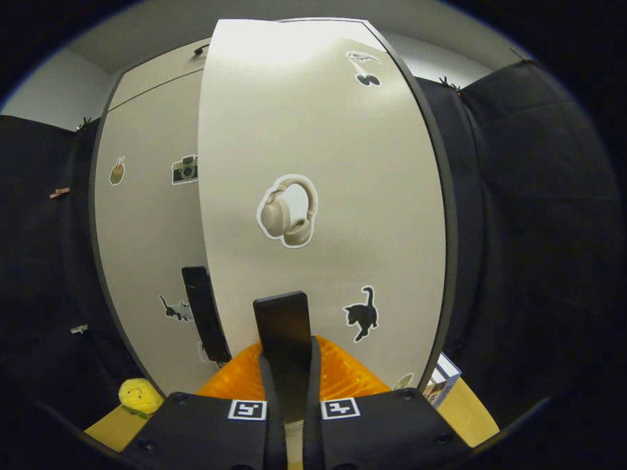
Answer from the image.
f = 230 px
- point (270, 174) range from camera: 13.6 centimeters
- closer to viewer point (262, 144) vs point (440, 141): point (262, 144)
- point (252, 120) camera range: 13.1 centimeters
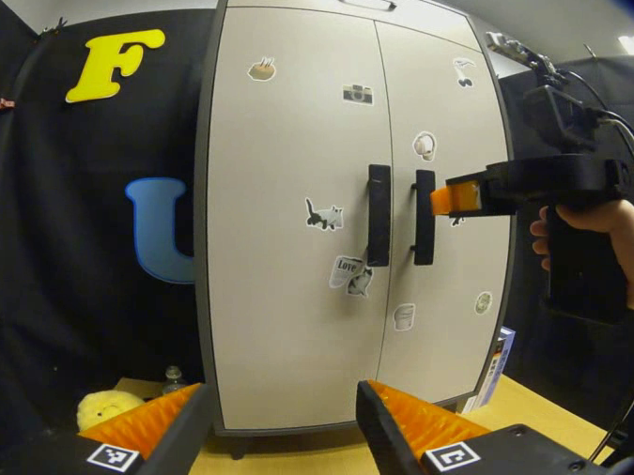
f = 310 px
- point (498, 370) range from camera: 57.3 centimeters
- point (249, 91) camera range: 36.0 centimeters
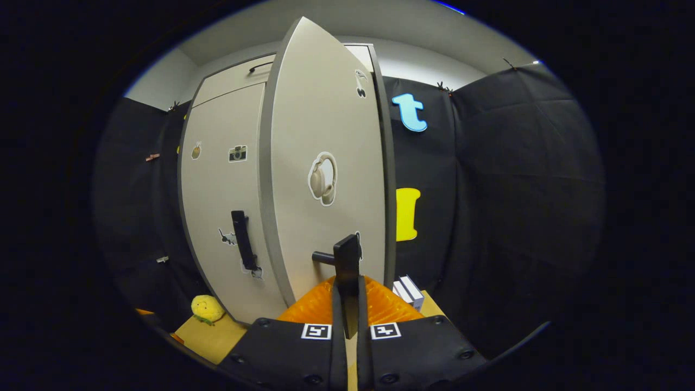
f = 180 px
- point (309, 269) range from camera: 14.9 centimeters
- point (268, 119) camera range: 11.9 centimeters
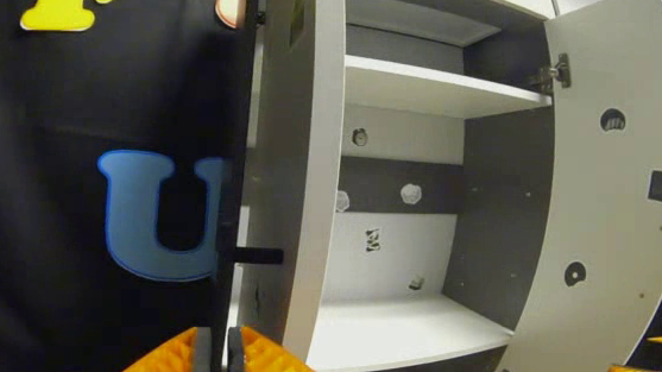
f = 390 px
- point (60, 252) range from camera: 56.4 centimeters
- point (440, 221) camera range: 71.8 centimeters
